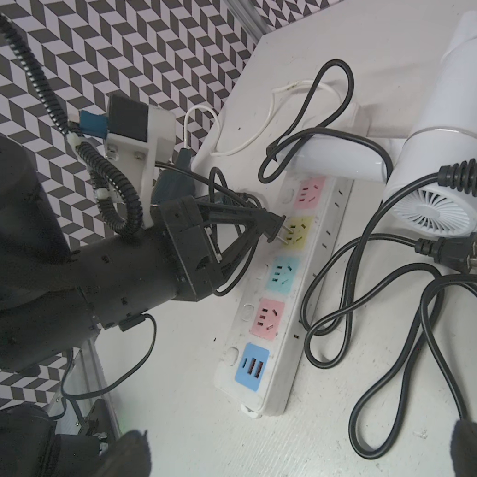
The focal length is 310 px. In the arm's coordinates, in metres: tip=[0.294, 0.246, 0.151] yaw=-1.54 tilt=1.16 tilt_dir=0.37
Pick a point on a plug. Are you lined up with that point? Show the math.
Plug: at (452, 251)
Where the gripper would land if lowered straight down: (422, 460)
Error right in the image ≈ 0.054 m
Error up in the image ≈ 0.113 m
Image right, in the arm's axes = (cos(yaw), sin(yaw)) = (cos(-1.54), sin(-1.54)) = (0.031, -1.000)
Image up, in the arm's axes = (-sin(yaw), cos(yaw)) = (1.000, 0.031)
Move = error right * image right + error up * image up = 0.054 * (0.031, -1.000) + 0.113 * (1.000, 0.031) = (0.115, -0.050) m
Goal = tip + move = (0.294, 0.246) + (0.115, -0.050) = (0.409, 0.196) m
Distance to move = sqrt(0.115^2 + (-0.050)^2) = 0.125 m
Lined up (within 0.02 m)? 0.125 >= 0.02, so no
